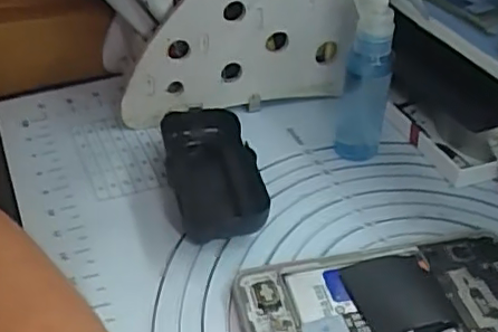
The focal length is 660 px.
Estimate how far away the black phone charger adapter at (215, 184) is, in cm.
40.9
